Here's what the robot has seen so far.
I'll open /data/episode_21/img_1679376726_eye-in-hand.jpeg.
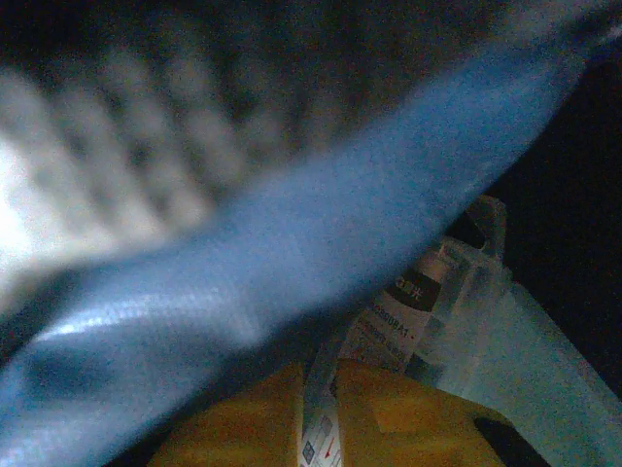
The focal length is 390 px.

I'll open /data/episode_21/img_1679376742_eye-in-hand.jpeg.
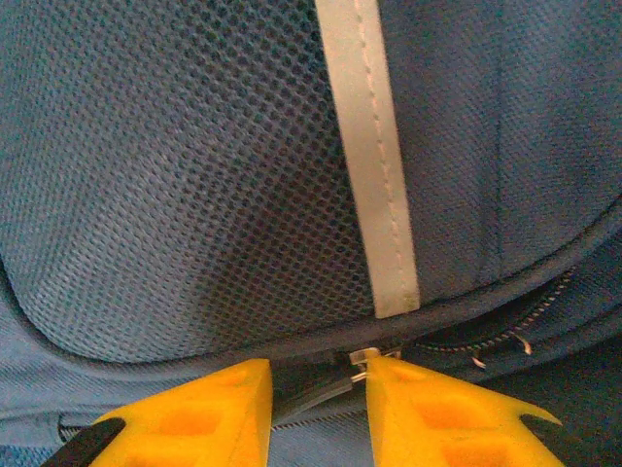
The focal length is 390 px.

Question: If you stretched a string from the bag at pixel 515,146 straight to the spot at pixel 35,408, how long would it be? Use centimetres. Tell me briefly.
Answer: Looks like 14.0cm.

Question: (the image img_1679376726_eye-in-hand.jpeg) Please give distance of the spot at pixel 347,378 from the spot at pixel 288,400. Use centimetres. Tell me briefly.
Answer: 1.4cm

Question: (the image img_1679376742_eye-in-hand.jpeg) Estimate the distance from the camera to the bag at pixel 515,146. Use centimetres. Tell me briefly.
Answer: Maybe 8.1cm.

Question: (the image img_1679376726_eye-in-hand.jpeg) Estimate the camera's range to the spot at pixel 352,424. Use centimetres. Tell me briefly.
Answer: The camera is 6.2cm from the spot at pixel 352,424.

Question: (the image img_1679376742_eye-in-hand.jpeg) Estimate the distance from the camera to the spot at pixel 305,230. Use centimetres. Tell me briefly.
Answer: I'd say 8.3cm.

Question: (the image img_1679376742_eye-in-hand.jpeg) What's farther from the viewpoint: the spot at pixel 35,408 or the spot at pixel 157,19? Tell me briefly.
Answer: The spot at pixel 35,408 is the farther one.

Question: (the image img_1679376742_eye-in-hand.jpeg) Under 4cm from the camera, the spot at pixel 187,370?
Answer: No.

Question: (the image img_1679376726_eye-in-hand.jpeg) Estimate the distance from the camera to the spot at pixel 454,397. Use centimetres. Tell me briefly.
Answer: 6.9cm from the camera.

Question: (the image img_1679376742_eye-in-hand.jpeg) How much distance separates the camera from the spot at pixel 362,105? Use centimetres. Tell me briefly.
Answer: Depth: 7.2cm.

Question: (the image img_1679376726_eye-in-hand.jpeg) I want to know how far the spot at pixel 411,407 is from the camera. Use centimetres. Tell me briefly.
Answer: Around 7.0cm.

